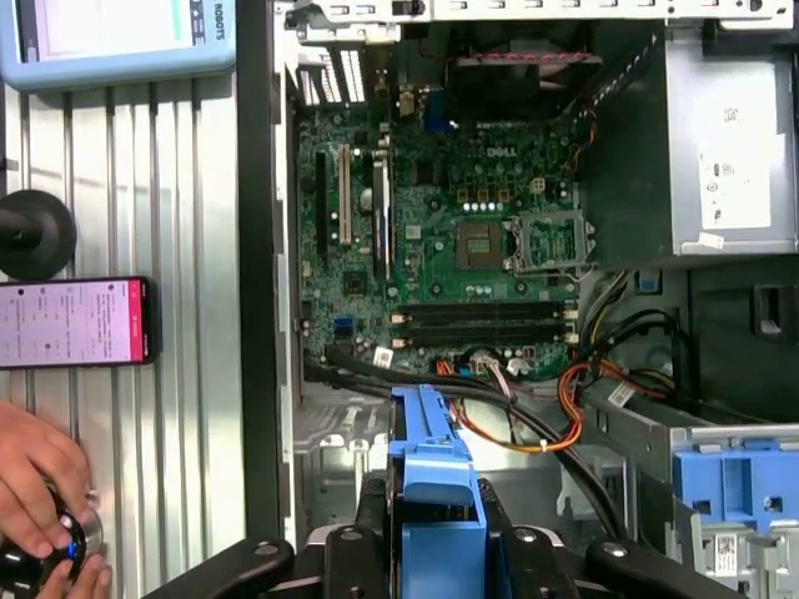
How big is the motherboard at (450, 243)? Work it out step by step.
True size ≈ 24.5 cm
Edges: (301, 234), (585, 252)
Size in the image = sqrt((585 - 301)^2 + (252 - 234)^2) = 285 px
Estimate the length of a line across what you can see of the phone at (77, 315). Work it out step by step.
True size ≈ 7.6 cm
Edges: (76, 279), (80, 364)
Size in the image = sqrt((80 - 76)^2 + (364 - 279)^2) = 85 px
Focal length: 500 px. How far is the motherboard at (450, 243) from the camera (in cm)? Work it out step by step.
Distance = focal length * true size / size in the image = 500 * 24.5 / 285 = 43.0 cm
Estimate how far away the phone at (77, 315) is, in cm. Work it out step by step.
Distance = focal length * true size / size in the image = 500 * 7.6 / 85 = 44.7 cm
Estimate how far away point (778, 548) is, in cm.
28.7
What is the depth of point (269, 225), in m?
0.28
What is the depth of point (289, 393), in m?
0.28
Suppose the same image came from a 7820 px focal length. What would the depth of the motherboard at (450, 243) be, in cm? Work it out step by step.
Distance = focal length * true size / size in the image = 7820 * 24.5 / 285 = 672.2 cm
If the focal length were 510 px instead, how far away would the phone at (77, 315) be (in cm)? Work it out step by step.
Distance = focal length * true size / size in the image = 510 * 7.6 / 85 = 45.6 cm
